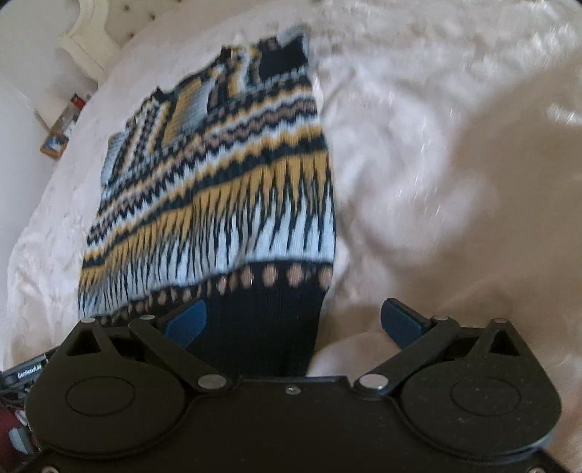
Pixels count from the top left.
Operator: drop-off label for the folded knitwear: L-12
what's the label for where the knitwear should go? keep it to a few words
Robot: L-12
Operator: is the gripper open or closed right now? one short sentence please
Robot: The gripper is open.
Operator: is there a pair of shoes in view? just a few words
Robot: no, no shoes
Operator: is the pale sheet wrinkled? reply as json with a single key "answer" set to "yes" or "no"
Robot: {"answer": "yes"}
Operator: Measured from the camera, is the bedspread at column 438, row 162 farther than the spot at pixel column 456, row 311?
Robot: yes
